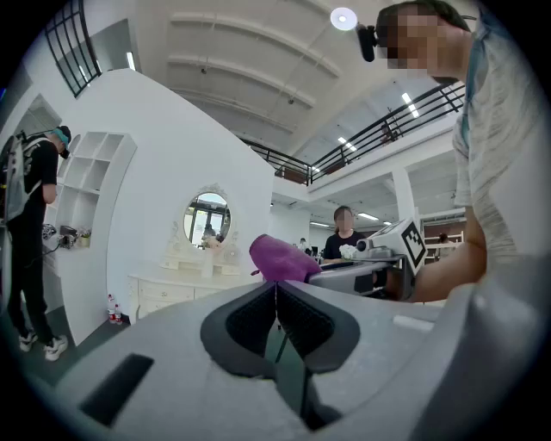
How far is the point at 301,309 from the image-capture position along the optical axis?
0.074 m

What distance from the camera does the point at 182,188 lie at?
106.7 centimetres

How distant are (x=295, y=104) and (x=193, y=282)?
5119mm

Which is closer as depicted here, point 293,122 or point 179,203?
point 179,203

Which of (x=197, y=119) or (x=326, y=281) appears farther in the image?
(x=197, y=119)

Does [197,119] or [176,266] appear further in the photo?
[197,119]

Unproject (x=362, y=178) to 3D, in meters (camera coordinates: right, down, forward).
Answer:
(1.612, -0.728, 2.091)

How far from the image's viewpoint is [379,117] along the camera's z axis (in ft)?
8.855

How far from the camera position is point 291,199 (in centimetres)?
352.9

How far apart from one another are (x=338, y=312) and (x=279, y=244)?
0.332 ft

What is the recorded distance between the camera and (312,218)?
5099 mm

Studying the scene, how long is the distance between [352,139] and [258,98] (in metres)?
3.257

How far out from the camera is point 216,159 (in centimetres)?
124.5

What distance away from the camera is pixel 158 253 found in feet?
2.951

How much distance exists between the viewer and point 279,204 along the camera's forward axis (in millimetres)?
4403

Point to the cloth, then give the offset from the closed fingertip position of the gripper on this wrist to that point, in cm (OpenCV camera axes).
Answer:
[283,257], offset (0.1, -1.0, 2.8)

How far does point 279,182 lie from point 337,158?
1.708 metres

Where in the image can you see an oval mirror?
(205, 217)

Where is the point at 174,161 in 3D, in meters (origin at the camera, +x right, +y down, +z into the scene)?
(-1.022, -0.572, 1.058)
